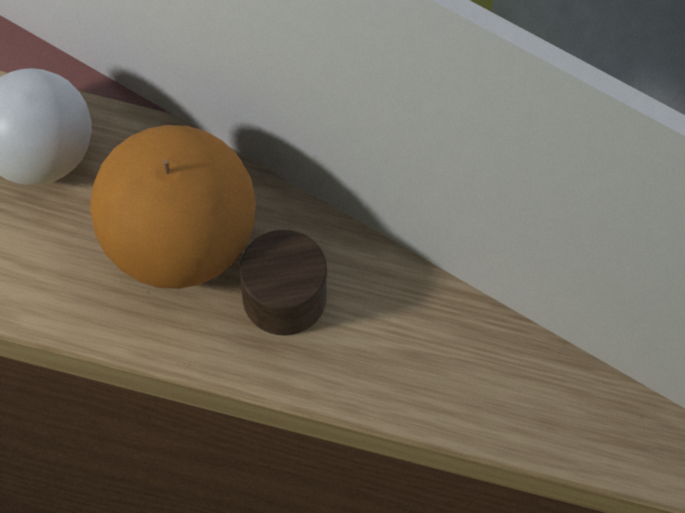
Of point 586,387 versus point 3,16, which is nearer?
point 586,387

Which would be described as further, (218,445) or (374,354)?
(218,445)

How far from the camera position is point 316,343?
81.7 cm

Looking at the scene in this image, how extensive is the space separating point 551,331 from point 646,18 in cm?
18.5

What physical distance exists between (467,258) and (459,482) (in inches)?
35.61

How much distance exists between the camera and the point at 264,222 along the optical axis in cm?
84.3

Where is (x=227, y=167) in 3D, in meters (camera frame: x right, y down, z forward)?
(-0.053, -0.041, 0.786)

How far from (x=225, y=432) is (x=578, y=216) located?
1030 mm

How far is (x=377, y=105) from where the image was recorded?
73.2cm

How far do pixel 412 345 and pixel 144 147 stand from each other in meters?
0.159

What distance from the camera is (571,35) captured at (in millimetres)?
886

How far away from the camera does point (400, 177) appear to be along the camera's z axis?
2.547ft

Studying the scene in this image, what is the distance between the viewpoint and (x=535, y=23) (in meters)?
0.889

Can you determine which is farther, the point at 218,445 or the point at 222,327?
the point at 218,445

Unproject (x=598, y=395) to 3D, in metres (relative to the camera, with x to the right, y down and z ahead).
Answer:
(0.121, 0.066, 0.808)

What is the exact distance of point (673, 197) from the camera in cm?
65.5

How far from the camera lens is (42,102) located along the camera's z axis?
80.6 cm
